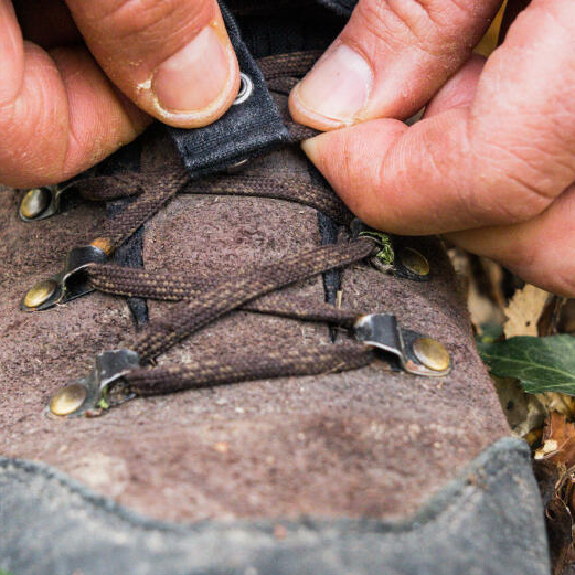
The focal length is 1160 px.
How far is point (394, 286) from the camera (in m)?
0.219
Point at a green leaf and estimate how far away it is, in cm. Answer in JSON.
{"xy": [552, 363], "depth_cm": 25.3}
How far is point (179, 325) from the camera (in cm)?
20.1
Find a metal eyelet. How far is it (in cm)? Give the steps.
Position in the image: (404, 345)
Endpoints: (355, 321), (450, 369)
Apparent size = sqrt((450 - 355)^2 + (369 - 321)^2) = 106 px
Physical size: about 1.8 cm
Depth = focal length * physical size / apparent size = 1160 * 1.8 / 106 = 19.7 cm
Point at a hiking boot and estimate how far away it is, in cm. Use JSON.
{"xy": [215, 389], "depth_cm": 19.5}
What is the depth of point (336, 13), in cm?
24.2
